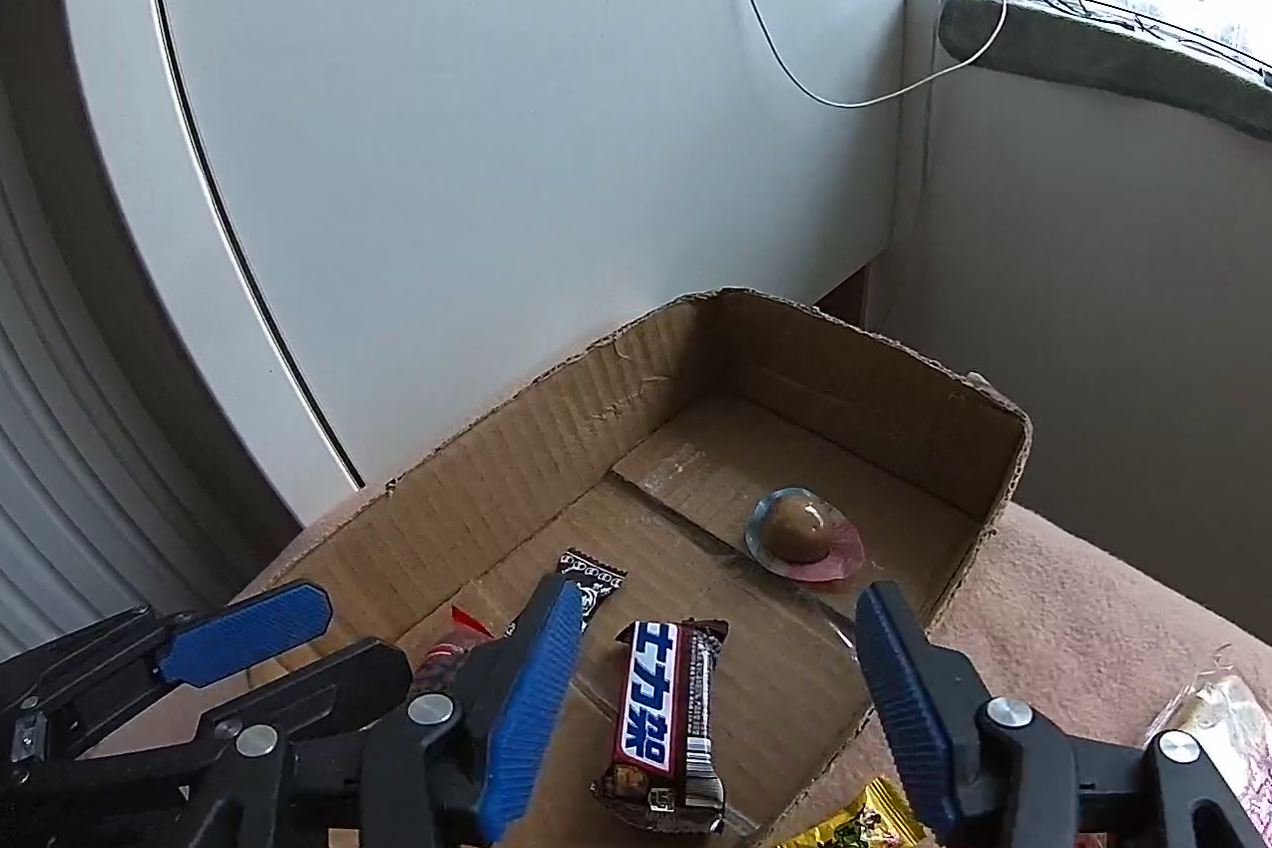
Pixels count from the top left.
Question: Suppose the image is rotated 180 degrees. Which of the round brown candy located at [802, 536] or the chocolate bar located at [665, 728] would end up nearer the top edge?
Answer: The chocolate bar

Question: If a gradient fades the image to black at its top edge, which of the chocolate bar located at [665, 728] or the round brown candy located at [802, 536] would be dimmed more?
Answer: The round brown candy

